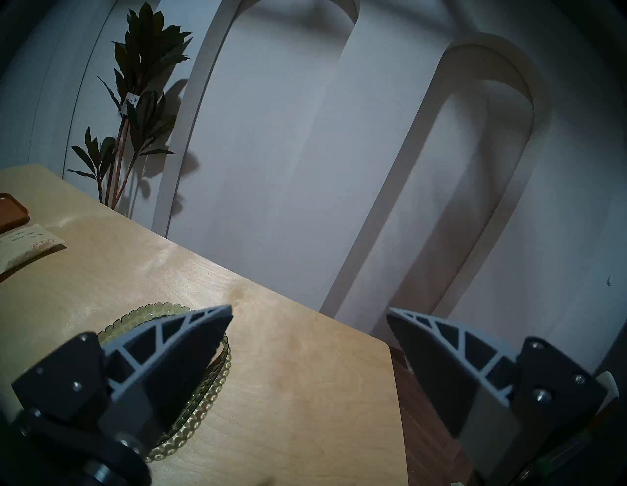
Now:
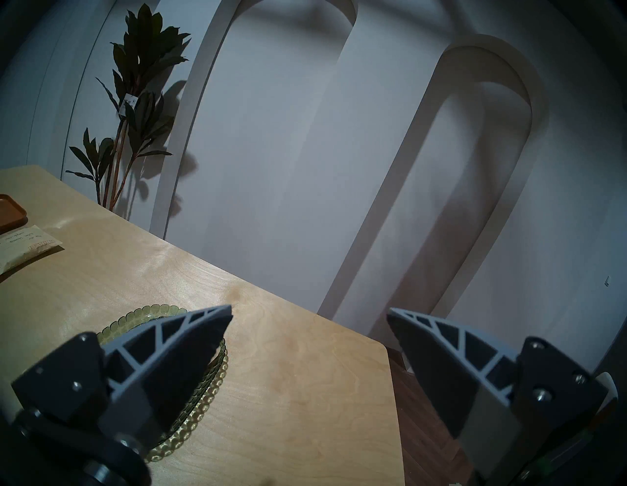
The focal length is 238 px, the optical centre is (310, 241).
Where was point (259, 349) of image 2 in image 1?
[261, 347]
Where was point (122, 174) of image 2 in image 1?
[123, 173]
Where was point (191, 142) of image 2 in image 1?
[193, 141]
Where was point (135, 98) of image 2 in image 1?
[137, 97]
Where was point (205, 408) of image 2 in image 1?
[208, 406]
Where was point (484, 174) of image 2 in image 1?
[486, 172]
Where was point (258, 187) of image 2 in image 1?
[259, 185]
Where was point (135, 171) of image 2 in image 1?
[136, 169]
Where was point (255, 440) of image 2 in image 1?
[258, 439]
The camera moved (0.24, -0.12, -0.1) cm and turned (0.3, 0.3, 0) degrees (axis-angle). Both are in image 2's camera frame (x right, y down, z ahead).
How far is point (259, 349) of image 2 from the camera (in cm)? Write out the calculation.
Match in image 1: (261, 347)
Lens distortion: small
Without the rotation = (261, 347) rotated by (-0.3, -0.3, 0) degrees = (260, 349)
Disparity in x = 260 - 259 = 1 px, too small to triangulate
Estimated depth: about 37.6 cm
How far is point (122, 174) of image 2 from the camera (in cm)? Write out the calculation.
Match in image 1: (123, 173)
Lens distortion: too large to triangulate
Estimated depth: about 145.2 cm
